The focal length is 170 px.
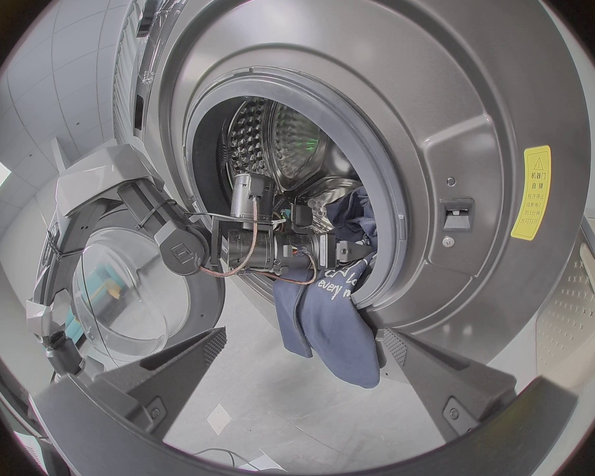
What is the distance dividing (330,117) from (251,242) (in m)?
0.149

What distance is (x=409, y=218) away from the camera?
10.5cm

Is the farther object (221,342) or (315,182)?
(315,182)

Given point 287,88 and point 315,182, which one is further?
point 315,182

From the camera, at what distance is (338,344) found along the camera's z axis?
0.229m

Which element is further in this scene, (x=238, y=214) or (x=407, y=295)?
(x=238, y=214)

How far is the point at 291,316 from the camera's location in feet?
0.867

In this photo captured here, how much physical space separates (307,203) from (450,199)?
1.564 ft

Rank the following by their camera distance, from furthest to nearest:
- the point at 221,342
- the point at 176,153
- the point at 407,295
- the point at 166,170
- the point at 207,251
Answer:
the point at 166,170 > the point at 176,153 > the point at 207,251 > the point at 407,295 > the point at 221,342

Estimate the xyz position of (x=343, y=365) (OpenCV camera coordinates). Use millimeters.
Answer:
(77, 213, 239)

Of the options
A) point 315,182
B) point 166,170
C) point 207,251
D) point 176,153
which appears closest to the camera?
point 207,251

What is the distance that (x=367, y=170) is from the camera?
101 millimetres

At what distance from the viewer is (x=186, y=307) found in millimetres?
336

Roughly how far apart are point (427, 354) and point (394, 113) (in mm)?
123

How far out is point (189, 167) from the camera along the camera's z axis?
8.80 inches

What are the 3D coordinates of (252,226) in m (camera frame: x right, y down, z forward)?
(-0.053, -0.014, 0.200)

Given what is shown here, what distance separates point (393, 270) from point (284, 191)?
47.4cm

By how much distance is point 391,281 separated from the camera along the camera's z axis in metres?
0.143

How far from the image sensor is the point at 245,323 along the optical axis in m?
0.732

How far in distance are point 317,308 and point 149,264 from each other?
34.4 cm

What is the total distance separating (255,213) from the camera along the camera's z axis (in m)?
0.199

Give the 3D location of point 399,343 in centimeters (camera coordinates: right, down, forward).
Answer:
(5.4, 5.6, 7.3)

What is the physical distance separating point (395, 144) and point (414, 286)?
12.4 cm
